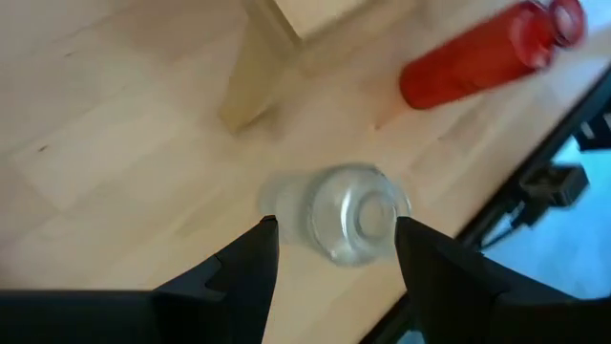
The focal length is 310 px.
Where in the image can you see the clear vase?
(348, 209)

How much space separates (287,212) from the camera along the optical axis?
26.0 centimetres

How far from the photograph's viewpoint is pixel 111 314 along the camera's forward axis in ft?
0.117

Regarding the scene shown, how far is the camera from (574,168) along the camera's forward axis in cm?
30.9

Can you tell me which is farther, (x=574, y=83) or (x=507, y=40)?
(x=574, y=83)

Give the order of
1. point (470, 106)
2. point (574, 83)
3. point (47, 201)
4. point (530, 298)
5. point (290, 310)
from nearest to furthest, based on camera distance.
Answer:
1. point (530, 298)
2. point (47, 201)
3. point (290, 310)
4. point (470, 106)
5. point (574, 83)

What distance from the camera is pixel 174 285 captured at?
6.0 centimetres

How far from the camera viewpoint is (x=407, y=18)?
0.309 metres

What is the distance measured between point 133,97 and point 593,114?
0.544m

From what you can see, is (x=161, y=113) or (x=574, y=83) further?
(x=574, y=83)

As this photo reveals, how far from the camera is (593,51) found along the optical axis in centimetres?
41.7

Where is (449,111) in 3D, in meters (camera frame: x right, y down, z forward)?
(0.149, -0.067, 0.325)

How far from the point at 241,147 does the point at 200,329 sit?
210mm

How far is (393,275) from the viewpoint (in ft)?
0.973

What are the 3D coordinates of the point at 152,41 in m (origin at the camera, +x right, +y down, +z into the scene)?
(-0.115, -0.098, 0.226)

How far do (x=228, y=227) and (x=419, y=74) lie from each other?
21.3 centimetres

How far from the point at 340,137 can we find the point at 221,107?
10.6 centimetres

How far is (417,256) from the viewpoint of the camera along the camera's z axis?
0.288ft
